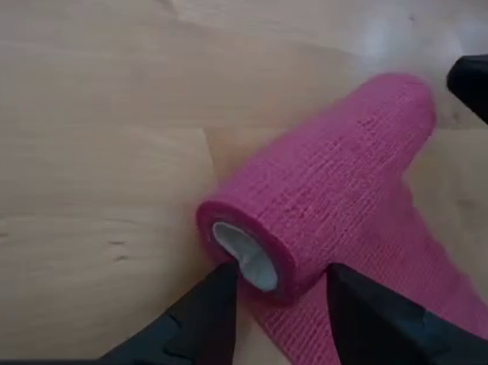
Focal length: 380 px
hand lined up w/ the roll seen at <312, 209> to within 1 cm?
no
